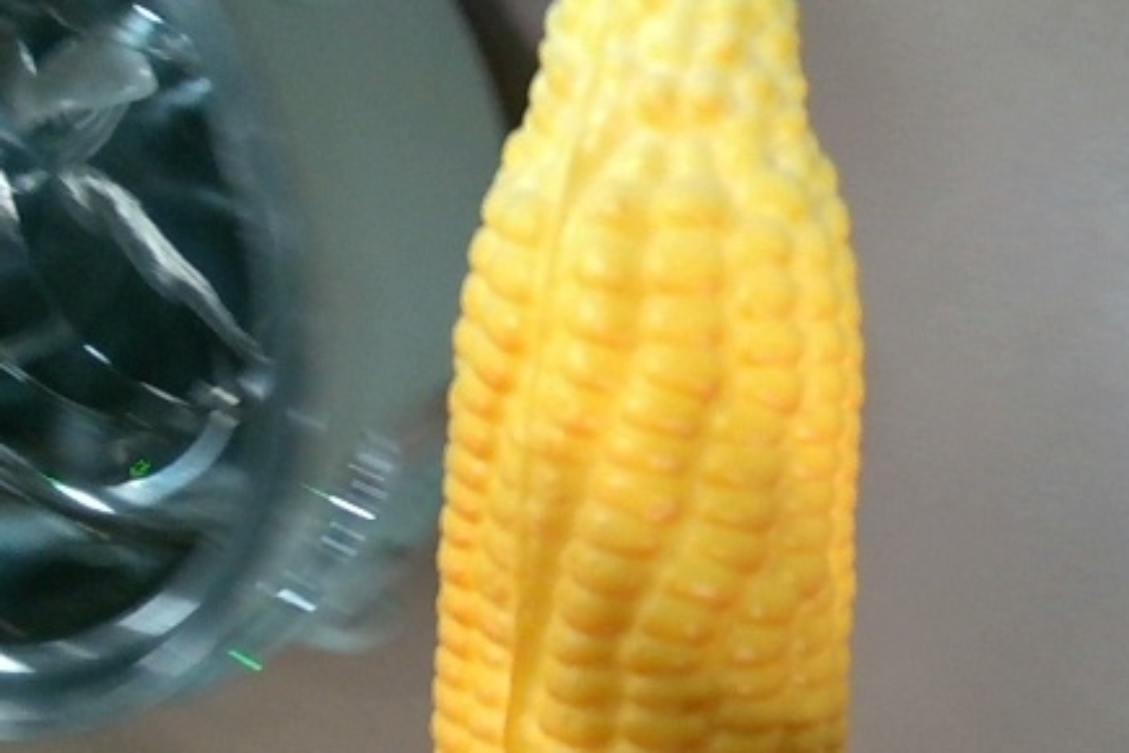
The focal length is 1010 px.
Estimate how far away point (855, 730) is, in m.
0.365
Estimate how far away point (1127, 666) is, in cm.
33.8
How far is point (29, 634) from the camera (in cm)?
27.9
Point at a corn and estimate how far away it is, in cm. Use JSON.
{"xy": [650, 528], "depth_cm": 8.9}
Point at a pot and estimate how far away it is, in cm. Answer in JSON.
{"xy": [55, 318], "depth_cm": 32.6}
